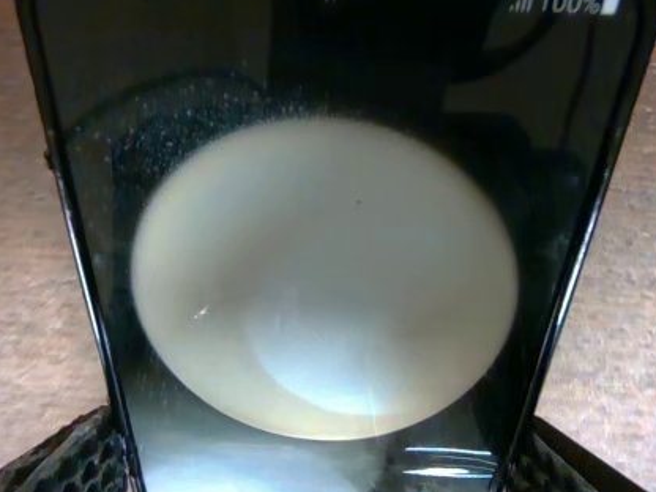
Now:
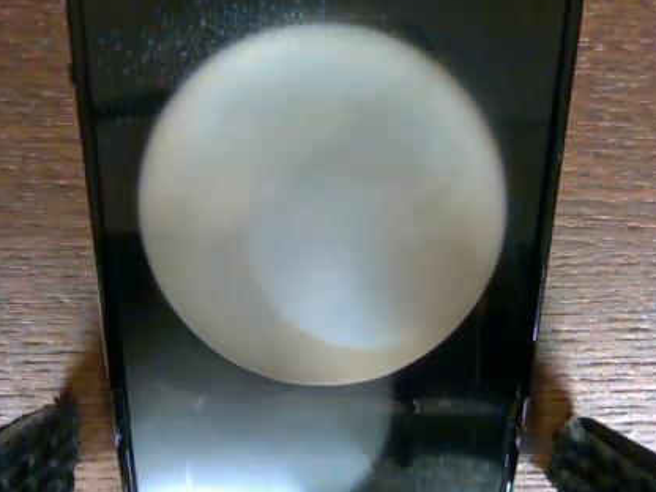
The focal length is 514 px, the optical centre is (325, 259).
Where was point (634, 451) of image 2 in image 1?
on the gripper
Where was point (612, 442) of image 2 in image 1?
on the gripper
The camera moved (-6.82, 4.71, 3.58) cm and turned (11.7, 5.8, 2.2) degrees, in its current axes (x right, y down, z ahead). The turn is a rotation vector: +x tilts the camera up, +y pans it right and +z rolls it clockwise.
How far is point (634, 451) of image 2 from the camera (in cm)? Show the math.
In image 1: it moves with the camera, so can't triangulate
Depth by eye ≈ 7.8 cm
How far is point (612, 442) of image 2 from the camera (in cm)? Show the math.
In image 1: it moves with the camera, so can't triangulate
Depth by eye ≈ 8.3 cm
